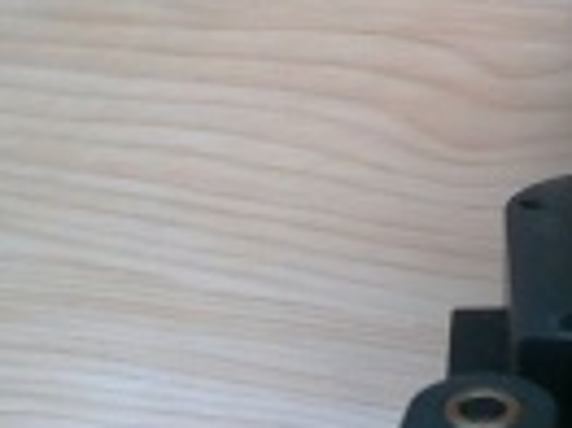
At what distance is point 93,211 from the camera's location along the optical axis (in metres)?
0.24

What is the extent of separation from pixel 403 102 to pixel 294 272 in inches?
2.13

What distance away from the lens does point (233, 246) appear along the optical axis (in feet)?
0.71

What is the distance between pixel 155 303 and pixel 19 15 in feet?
0.45

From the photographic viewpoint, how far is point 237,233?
0.22 m

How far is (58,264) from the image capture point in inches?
9.10

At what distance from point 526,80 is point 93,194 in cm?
10.8

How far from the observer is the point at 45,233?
239mm

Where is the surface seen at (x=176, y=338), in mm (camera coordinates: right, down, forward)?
(-21, 25, 204)

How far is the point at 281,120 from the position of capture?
0.791 ft

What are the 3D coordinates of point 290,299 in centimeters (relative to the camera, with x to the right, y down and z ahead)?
(0.2, 1.8, 20.2)

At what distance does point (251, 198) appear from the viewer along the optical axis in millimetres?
226

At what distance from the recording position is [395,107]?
23.2 cm

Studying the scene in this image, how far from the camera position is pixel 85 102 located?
0.890 feet

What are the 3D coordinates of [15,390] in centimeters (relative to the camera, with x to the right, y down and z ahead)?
(-5.2, 3.6, 20.9)
